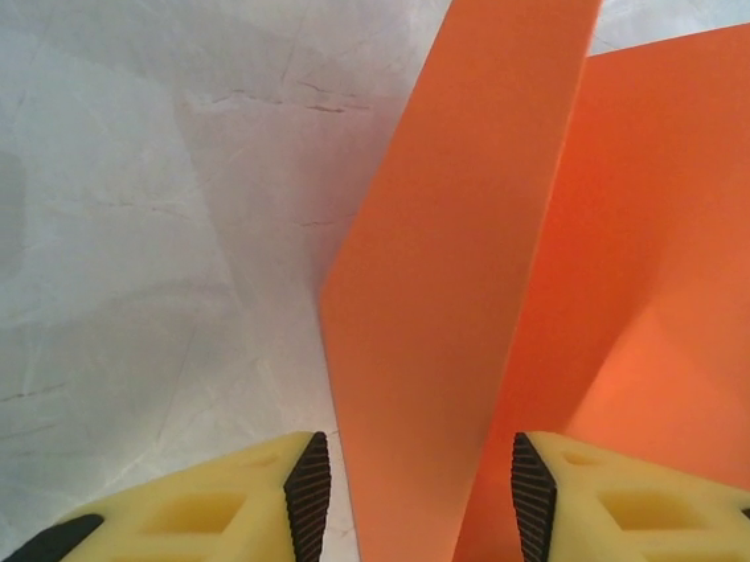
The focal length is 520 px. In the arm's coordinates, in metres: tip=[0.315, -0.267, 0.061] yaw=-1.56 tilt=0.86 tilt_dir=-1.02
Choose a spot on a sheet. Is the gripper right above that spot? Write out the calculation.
Sheet: pixel (450, 274)
Where the gripper would land: (292, 405)
Gap right in the picture ≈ 0.014 m
Gap up in the picture ≈ 0.033 m
Picture right, in the arm's axes = (cos(yaw), sin(yaw)) = (cos(-1.56), sin(-1.56)) = (0.011, -1.000)
Picture up, in the arm's axes = (-sin(yaw), cos(yaw)) = (1.000, 0.011)
Move = gap right × picture right + gap up × picture up = 0.014 × (0.011, -1.000) + 0.033 × (1.000, 0.011) = (0.033, -0.014) m
Goal = tip + move = (0.315, -0.267) + (0.033, -0.014) = (0.348, -0.281) m
Distance to move = √(0.033² + (-0.014)²) = 0.036 m
Lined up (within 0.02 m)? 0.036 ≥ 0.02, so no
